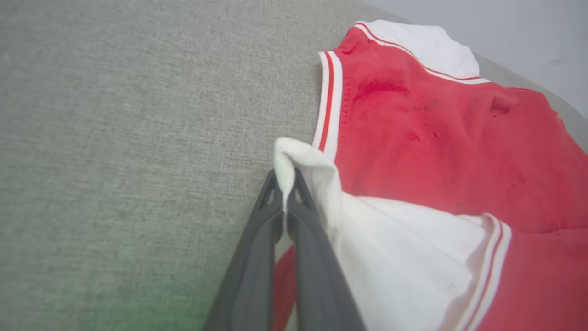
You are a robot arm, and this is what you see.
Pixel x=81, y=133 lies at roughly one hundred four millimetres from the camera.
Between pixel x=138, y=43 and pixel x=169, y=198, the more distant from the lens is pixel x=138, y=43.
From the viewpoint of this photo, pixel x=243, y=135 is one hundred thirty millimetres away.
